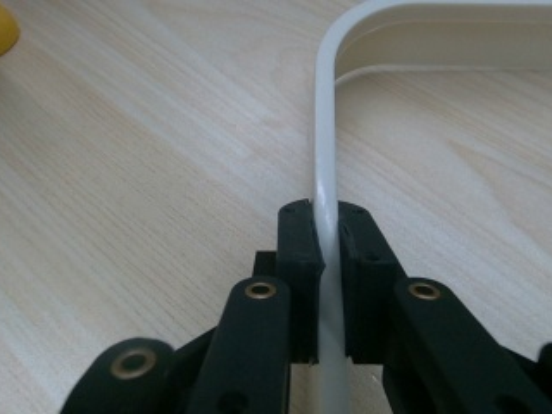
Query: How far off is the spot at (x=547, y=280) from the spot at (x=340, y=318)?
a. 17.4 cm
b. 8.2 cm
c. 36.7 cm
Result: b. 8.2 cm
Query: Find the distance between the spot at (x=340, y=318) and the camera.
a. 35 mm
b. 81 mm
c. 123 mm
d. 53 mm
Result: b. 81 mm
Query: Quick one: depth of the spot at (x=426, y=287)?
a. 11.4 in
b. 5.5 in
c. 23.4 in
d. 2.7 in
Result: d. 2.7 in
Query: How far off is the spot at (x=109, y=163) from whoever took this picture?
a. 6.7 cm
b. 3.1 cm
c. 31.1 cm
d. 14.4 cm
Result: d. 14.4 cm
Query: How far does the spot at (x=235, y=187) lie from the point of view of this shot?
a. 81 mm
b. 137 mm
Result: b. 137 mm
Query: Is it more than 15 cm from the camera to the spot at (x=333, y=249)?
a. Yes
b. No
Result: b. No
